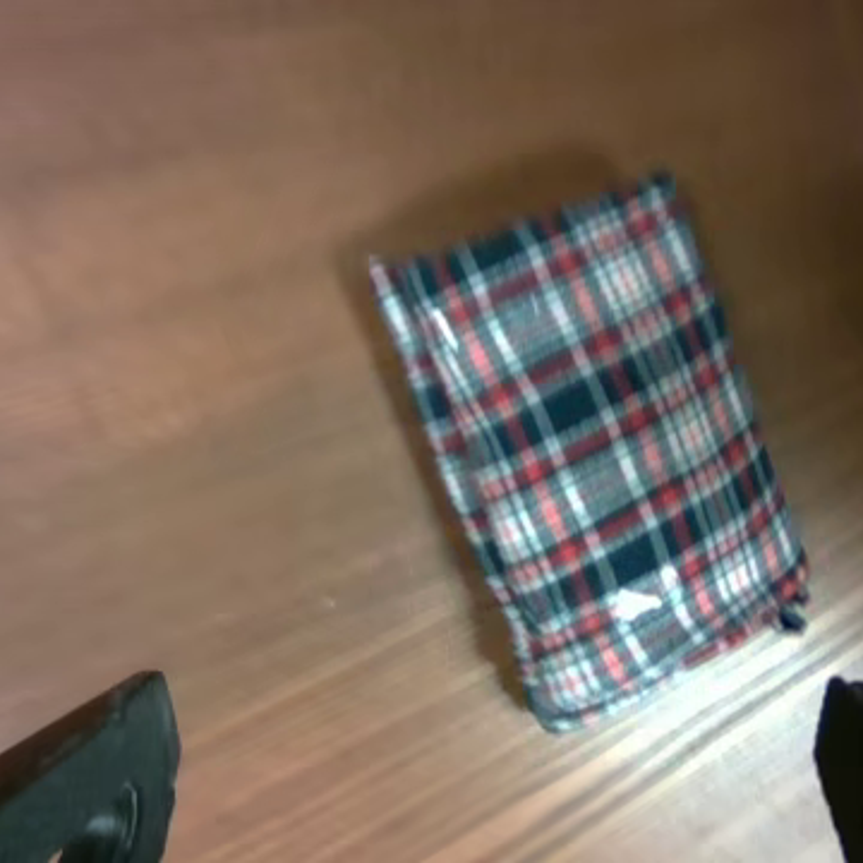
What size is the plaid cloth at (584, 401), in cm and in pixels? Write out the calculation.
True span ≈ 21.5 cm
Endpoints: (519, 221), (681, 667)
Span in pixels = sqrt((681 - 519)^2 + (667 - 221)^2) = 475 px
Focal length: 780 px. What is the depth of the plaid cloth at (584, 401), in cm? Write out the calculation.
Depth = focal length * true span / span in pixels = 780 * 21.5 / 475 = 35.3 cm
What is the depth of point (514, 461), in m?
0.325
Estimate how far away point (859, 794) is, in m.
0.085
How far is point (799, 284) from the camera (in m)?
0.433
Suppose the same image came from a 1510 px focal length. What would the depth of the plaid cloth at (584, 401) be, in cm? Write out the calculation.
Depth = focal length * true span / span in pixels = 1510 * 21.5 / 475 = 68.3 cm
